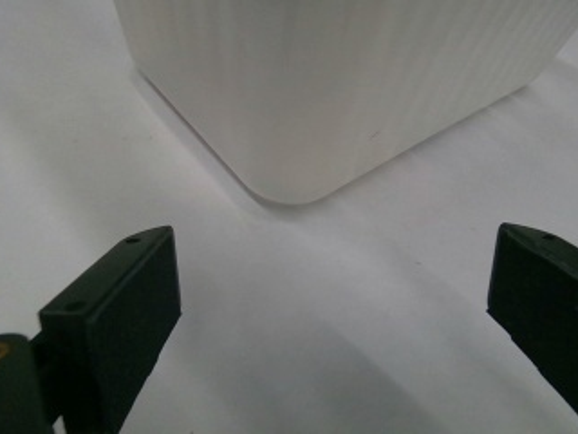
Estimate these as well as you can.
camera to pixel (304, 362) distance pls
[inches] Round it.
5
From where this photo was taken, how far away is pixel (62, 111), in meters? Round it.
0.18
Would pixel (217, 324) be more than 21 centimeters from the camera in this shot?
no
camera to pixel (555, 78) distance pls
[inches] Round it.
11
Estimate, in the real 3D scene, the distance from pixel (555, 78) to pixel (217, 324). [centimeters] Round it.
29
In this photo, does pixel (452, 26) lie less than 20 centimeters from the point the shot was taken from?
yes
